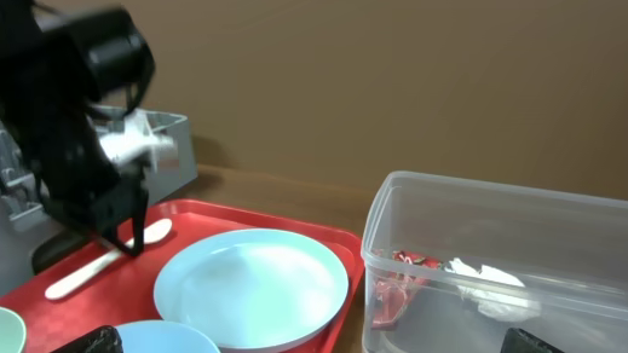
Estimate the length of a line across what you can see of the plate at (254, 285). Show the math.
True size ≈ 18.1 cm
Opposite edges: (154, 292), (346, 292)
Size in the image = 346 − 154 = 192 px
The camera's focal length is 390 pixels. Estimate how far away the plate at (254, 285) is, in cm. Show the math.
Depth = focal length × true size ÷ size in the image = 390 × 18.1 ÷ 192 = 36.8 cm
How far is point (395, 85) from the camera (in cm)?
55.9
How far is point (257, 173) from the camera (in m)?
0.69
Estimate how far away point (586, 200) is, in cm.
37.6
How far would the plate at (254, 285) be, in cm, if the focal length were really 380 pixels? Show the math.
Depth = focal length × true size ÷ size in the image = 380 × 18.1 ÷ 192 = 35.8 cm
